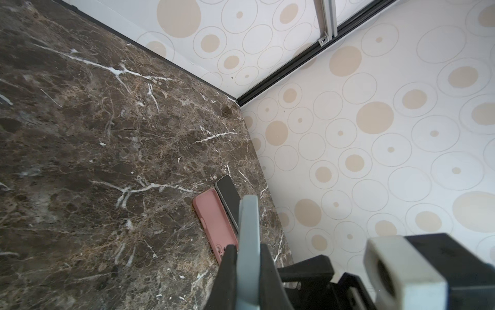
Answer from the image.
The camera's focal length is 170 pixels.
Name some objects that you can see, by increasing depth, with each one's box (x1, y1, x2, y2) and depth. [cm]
pink phone case: [193, 188, 238, 264], 38.8 cm
black smartphone: [214, 175, 241, 234], 45.8 cm

